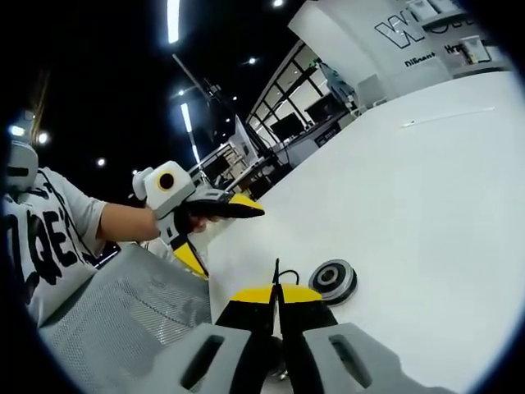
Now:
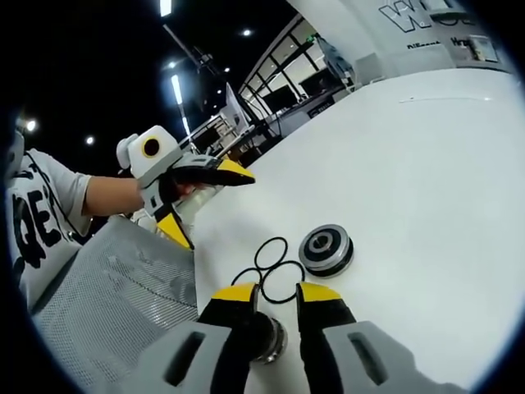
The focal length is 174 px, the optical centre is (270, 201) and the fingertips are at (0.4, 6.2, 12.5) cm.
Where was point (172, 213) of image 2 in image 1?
[187, 242]
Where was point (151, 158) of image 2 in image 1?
[166, 191]
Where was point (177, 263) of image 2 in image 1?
[191, 291]
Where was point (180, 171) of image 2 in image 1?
[193, 204]
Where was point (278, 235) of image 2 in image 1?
[290, 268]
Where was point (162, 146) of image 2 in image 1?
[176, 180]
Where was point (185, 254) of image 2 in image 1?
[200, 284]
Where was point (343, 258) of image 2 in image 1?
[348, 288]
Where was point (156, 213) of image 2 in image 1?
[172, 242]
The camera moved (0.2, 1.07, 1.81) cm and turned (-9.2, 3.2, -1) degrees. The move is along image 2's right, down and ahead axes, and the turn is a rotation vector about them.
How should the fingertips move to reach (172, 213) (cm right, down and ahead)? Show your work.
Same point in image 1: (187, 242)
Lens distortion: too large to triangulate
Depth by eye ~ 16.0 cm
Right of the camera ~ -10.1 cm
Down from the camera ~ 1.2 cm
From the fingertips = (right, down, depth) - fingertips = (-10.1, 1.2, 16.0) - (0.4, 6.2, 12.5) = (-10.5, -5.0, 3.5) cm
Would the fingertips close on that exact spot? no
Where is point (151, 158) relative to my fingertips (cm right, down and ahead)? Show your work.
Same point in image 1: (166, 191)
Lens distortion: too large to triangulate
Depth by eye ~ 18.3 cm
Right of the camera ~ -15.5 cm
Down from the camera ~ -5.5 cm
From the fingertips = (right, down, depth) - fingertips = (-15.5, -5.5, 18.3) - (0.4, 6.2, 12.5) = (-15.9, -11.7, 5.8) cm
Would the fingertips close on that exact spot? no
